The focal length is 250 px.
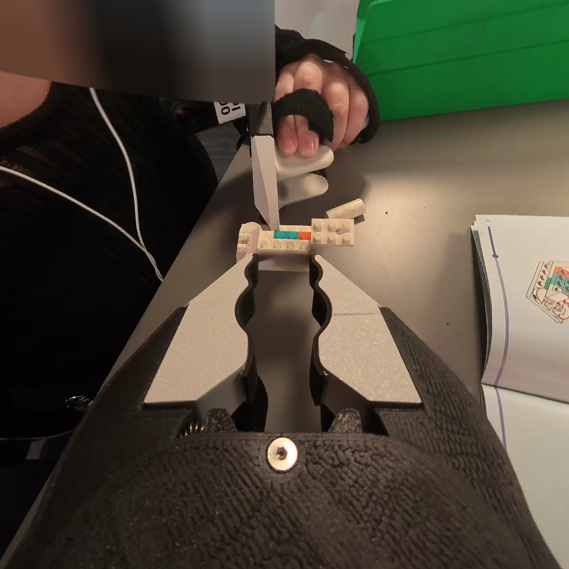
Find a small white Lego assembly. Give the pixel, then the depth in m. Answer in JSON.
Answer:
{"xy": [293, 238], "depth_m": 0.155}

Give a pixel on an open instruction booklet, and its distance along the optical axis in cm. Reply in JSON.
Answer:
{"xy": [537, 304], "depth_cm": 13.4}

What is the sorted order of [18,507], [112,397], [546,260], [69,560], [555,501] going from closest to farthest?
[69,560] < [112,397] < [555,501] < [546,260] < [18,507]

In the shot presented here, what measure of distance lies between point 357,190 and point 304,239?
12.0 centimetres

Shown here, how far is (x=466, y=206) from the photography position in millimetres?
203

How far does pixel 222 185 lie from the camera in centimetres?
29.1

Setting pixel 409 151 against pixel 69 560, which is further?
pixel 409 151

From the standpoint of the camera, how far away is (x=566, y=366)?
0.400 feet

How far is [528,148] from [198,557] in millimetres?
333

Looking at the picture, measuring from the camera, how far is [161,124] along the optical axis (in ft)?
0.82

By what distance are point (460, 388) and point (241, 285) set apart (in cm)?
8.0

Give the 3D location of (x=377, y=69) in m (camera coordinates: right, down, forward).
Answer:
(0.091, -0.211, 0.241)

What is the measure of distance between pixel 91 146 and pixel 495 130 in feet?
1.20

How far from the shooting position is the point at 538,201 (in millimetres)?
191

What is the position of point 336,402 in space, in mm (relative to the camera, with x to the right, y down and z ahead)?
(15, 33, 72)

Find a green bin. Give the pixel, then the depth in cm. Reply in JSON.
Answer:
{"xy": [472, 60], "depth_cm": 22.6}

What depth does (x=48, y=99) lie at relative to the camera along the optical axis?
0.585ft

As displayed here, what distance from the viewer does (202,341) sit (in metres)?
0.08

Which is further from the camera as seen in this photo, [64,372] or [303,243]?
[64,372]

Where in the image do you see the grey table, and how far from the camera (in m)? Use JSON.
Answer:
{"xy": [423, 173], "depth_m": 0.232}

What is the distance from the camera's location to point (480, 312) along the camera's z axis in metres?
0.16

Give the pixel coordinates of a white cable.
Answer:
(132, 180)
